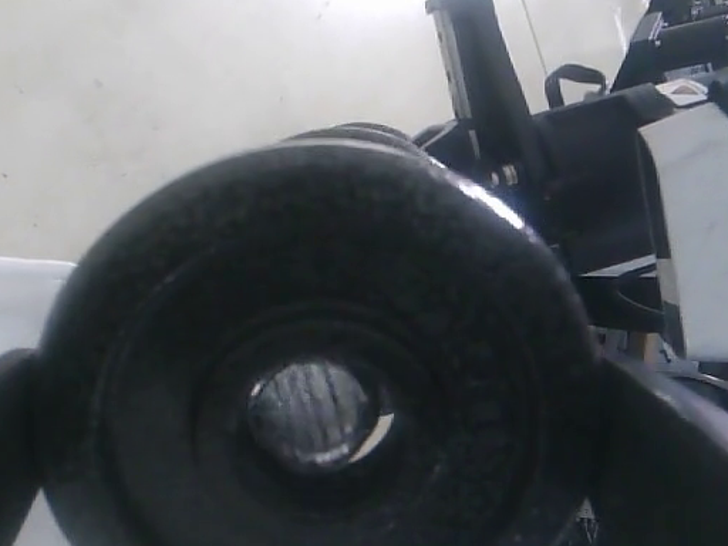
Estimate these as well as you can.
[request] What distance is the point at (266, 63) from the camera at? Use cm. Number only.
[reply] 40
[request] What distance is the point at (236, 259) from the camera at? Use cm. Number only.
[reply] 10
[request] What distance is the point at (548, 159) from the camera at? Use cm. Number only.
[reply] 27
[request] What distance is the point at (222, 131) from the camera at? Use cm. Number only.
[reply] 37
[request] What distance is the point at (302, 273) from the camera at? Use cm. Number only.
[reply] 10
[request] What distance is the point at (201, 270) from the camera at? Use cm. Number only.
[reply] 10
